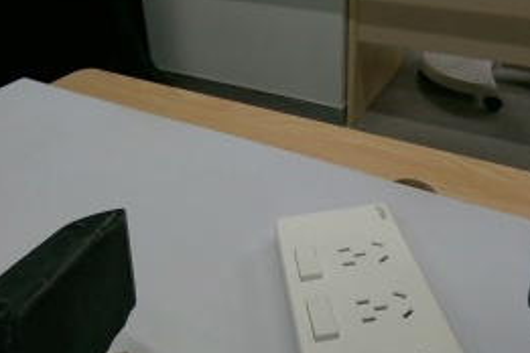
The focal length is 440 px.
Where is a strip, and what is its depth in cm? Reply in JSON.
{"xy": [374, 349], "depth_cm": 23.8}
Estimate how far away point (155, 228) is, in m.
0.360
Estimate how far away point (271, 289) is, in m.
0.305
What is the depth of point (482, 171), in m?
0.430
